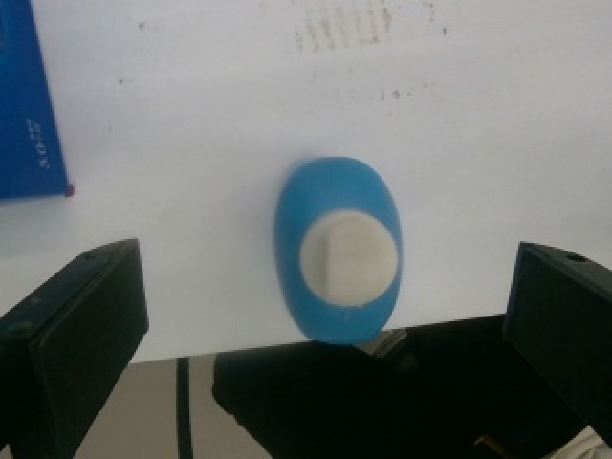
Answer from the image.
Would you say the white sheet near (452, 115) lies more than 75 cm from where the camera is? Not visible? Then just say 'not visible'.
No
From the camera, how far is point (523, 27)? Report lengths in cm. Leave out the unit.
30.9
